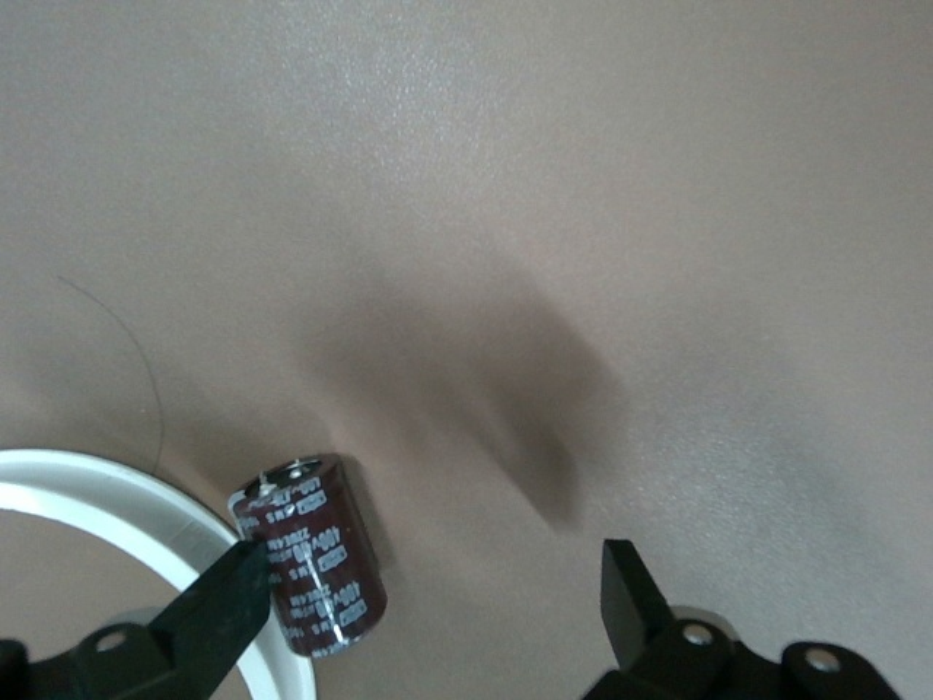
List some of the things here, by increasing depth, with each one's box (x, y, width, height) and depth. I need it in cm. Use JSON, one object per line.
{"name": "brown cylindrical capacitor", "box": [229, 454, 157, 204], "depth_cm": 14.5}
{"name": "white plastic ring", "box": [0, 449, 316, 251], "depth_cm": 15.6}

